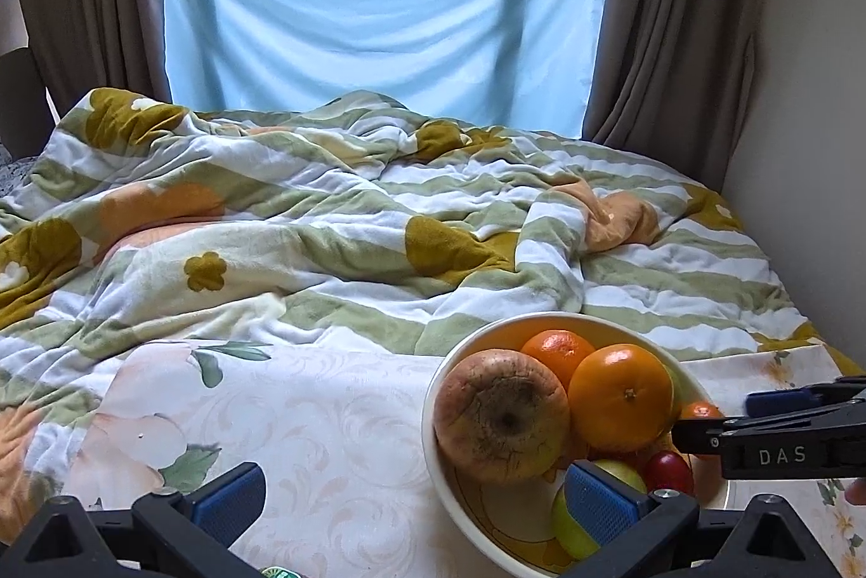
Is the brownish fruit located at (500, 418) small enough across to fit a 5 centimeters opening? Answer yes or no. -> No
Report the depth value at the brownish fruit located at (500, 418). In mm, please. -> 223 millimeters
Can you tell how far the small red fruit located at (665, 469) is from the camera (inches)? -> 9.5 inches
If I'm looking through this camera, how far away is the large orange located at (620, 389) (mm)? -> 217 millimeters
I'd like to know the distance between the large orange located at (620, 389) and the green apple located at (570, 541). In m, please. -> 0.079 meters
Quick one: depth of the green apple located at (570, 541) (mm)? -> 214 millimeters
